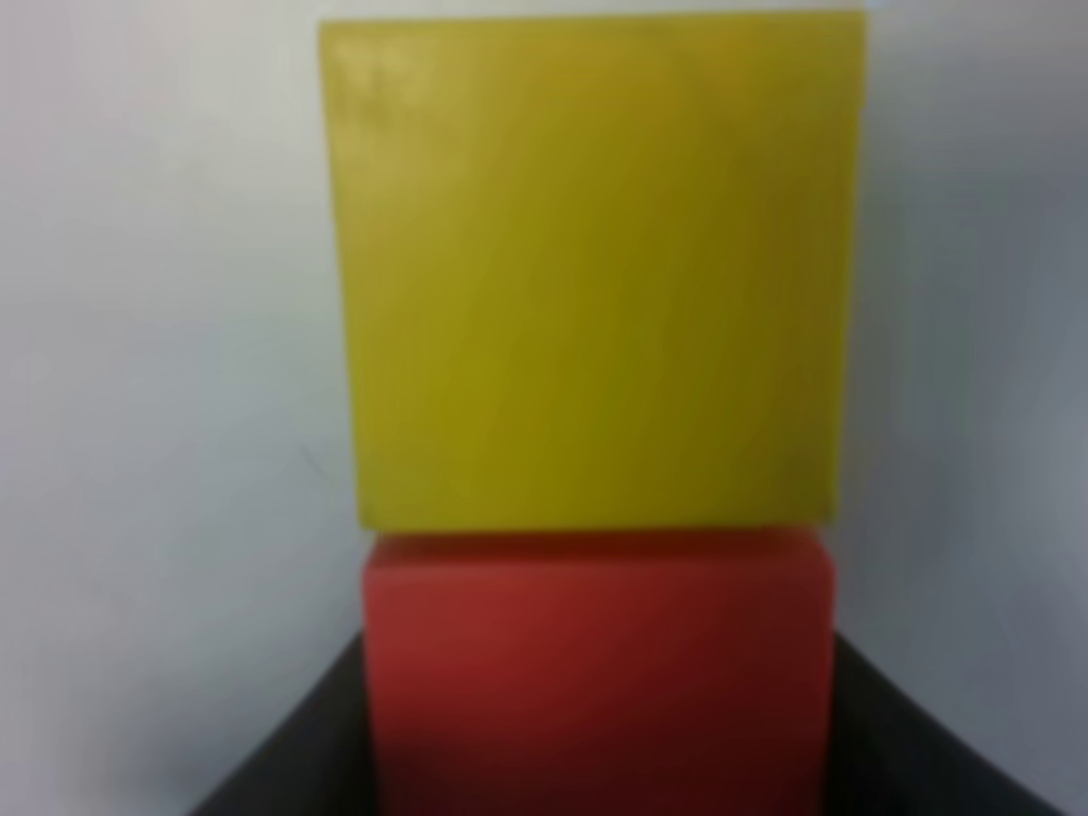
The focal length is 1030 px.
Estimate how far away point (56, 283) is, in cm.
11.4
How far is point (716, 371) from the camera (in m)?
0.09
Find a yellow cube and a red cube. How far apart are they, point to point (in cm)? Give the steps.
Yellow cube: pixel (597, 272), depth ~ 8.7 cm
Red cube: pixel (597, 665), depth ~ 9.7 cm
Offset in the image plane ~ 3.5 cm
Depth offset = 9.7 - 8.7 = 1.0 cm
Total distance = sqrt(offset in the image plane**2 + depth offset**2) = sqrt(3.5**2 + 1.0**2) = 3.6 cm
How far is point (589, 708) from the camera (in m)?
0.10
